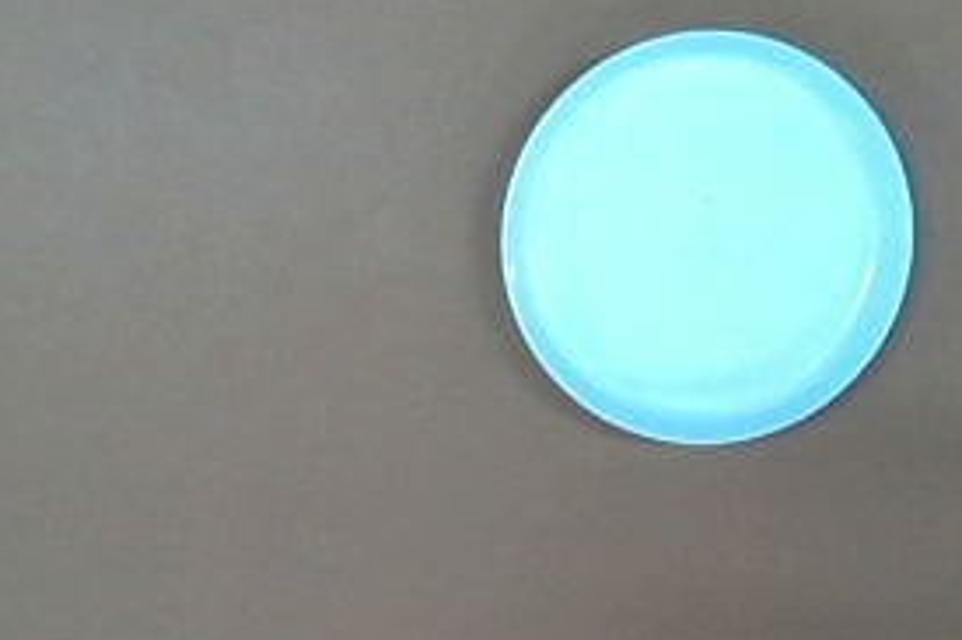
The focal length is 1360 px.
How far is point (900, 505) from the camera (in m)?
0.650
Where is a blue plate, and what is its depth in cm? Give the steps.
Position in the image: (708, 225)
Endpoints: (501, 237), (911, 237)
Size in pixels = 911 - 501 = 410 px
Real size ≈ 18.5 cm
Depth = focal length · real size / size in pixels = 1360 · 18.5 / 410 = 61.4 cm
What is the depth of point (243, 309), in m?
0.645
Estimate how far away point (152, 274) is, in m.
0.644
